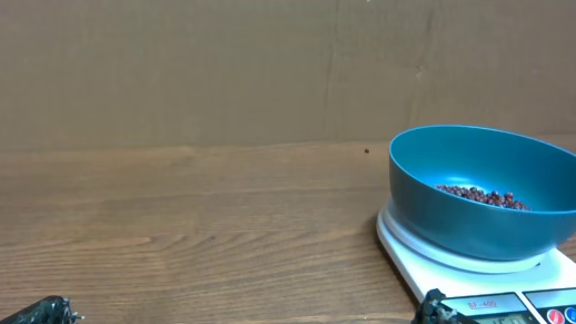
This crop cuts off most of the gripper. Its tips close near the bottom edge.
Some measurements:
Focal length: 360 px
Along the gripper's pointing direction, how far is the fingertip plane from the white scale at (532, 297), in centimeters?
15.2 centimeters

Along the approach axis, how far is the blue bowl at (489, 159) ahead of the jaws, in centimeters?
29.3 centimeters

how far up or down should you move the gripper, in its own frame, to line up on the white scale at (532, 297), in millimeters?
down: 135 millimeters

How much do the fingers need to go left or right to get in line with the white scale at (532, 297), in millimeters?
right: 231 millimeters

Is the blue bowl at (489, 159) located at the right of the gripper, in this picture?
yes

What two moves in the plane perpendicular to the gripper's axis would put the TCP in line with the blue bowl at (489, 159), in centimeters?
right: 26.2 centimeters; down: 7.0 centimeters

